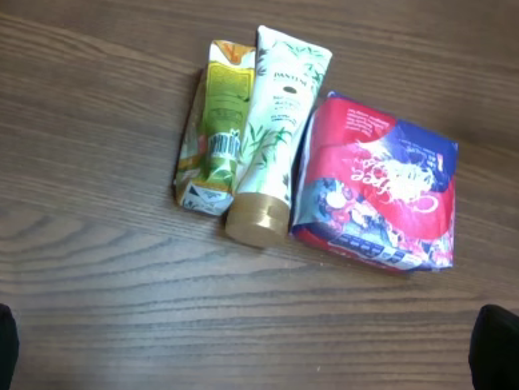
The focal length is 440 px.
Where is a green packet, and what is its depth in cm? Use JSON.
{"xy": [212, 139], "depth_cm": 31.6}
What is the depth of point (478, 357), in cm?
8.6
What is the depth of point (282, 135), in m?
0.350
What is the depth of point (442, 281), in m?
0.401
